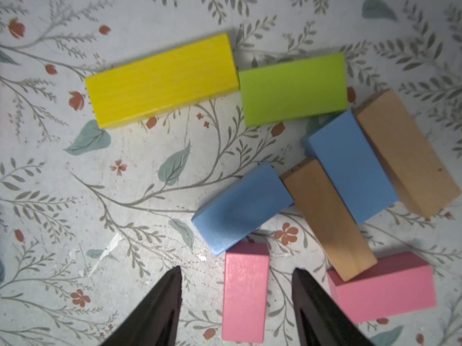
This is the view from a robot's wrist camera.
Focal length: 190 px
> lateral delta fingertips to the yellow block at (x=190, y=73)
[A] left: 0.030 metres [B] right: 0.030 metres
A
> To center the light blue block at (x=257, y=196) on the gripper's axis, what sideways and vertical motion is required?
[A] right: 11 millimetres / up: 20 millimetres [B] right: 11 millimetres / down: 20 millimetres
A
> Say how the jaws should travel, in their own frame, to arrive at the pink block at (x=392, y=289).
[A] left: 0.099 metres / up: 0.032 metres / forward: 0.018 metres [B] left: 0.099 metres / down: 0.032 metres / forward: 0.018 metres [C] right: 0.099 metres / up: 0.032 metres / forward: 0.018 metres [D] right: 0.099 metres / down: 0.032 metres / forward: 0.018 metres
D
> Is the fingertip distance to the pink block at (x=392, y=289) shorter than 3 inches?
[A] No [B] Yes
A
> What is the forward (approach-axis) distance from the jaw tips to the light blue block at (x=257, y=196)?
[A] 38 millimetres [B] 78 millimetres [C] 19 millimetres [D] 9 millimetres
A
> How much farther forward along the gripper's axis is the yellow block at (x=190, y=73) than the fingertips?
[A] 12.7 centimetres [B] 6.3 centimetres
B
